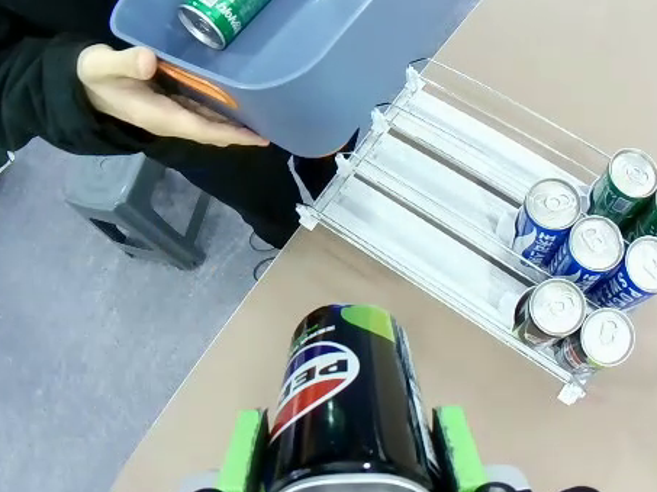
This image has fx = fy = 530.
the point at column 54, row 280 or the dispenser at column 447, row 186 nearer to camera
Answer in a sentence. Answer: In the comparison between the point at column 54, row 280 and the dispenser at column 447, row 186, the closer to the camera is the dispenser at column 447, row 186.
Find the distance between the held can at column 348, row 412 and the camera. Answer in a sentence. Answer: From the lens, the held can at column 348, row 412 is about 12.4 cm away.
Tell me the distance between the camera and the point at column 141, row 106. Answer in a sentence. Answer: The camera's distance to the point at column 141, row 106 comes out to 36.4 cm.
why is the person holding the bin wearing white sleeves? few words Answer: The sleeves are black, not white.
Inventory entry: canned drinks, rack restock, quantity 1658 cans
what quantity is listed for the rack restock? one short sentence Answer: The listed quantity is 1658 cans.
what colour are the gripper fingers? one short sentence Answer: The gripper fingers are bright green.
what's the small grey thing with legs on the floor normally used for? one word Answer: Sitting
